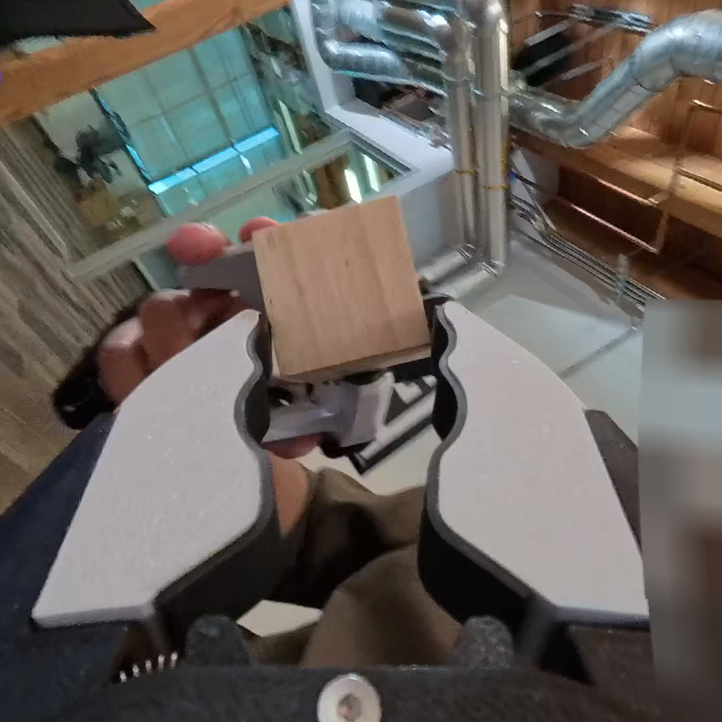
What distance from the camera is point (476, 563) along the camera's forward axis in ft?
0.22

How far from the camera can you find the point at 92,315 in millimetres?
3708

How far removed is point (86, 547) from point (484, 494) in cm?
5.5

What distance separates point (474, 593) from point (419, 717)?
0.073ft

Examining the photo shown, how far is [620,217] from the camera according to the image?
11.657 feet

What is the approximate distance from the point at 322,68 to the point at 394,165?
4.170ft

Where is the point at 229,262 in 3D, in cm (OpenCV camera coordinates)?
(-4.5, -3.3, 18.0)

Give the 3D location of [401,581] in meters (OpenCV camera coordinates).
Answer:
(0.029, 0.159, 0.379)

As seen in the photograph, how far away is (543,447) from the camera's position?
0.281ft

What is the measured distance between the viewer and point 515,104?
281.8 cm

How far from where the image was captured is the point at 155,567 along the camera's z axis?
67 mm

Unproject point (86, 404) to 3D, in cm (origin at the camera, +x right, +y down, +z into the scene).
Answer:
(-11.4, 1.9, 21.9)

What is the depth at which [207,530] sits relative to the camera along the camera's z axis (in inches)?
2.83

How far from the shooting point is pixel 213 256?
179mm

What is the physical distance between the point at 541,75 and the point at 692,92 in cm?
83.8

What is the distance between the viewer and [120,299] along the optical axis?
4689 millimetres
